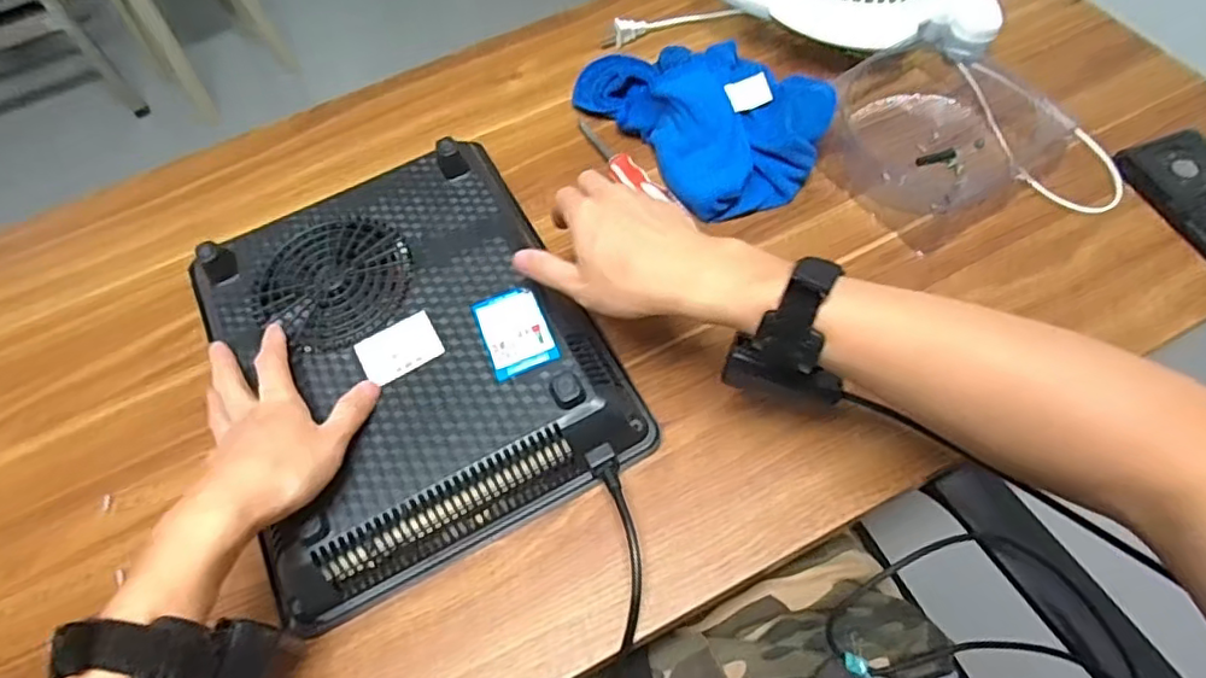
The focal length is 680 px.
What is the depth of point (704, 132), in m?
0.577
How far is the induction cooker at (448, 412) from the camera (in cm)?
51.5
